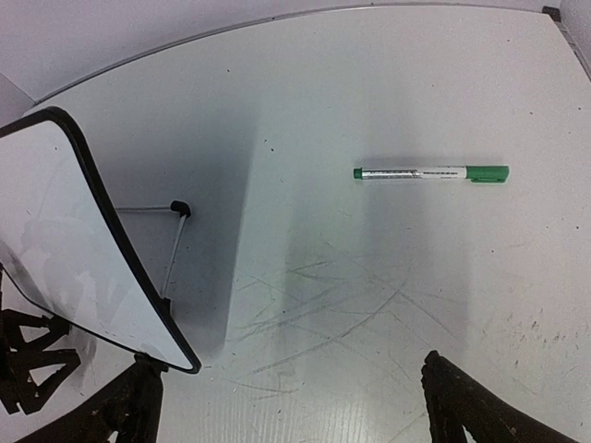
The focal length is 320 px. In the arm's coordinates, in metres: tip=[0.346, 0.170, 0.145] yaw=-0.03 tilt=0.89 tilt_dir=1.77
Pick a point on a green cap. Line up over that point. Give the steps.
Green cap: pixel (481, 174)
Spot straight below the gripper: (343, 362)
Error right in the picture ≈ 0.132 m
Error up in the picture ≈ 0.140 m
Picture right, in the arm's axes = (cos(yaw), sin(yaw)) = (cos(-0.03), sin(-0.03)) = (1.000, -0.030)
Picture up, in the arm's axes = (-sin(yaw), cos(yaw)) = (0.030, 1.000)
Move = error right * picture right + error up * picture up = 0.132 * (1.000, -0.030) + 0.140 * (0.030, 1.000) = (0.136, 0.136) m
New position = tip + move = (0.346, 0.170) + (0.136, 0.136) = (0.482, 0.306) m
Distance to move = sqrt(0.136^2 + 0.136^2) = 0.192 m
Lined up before moving (within 0.02 m)? 0.192 >= 0.02, so no
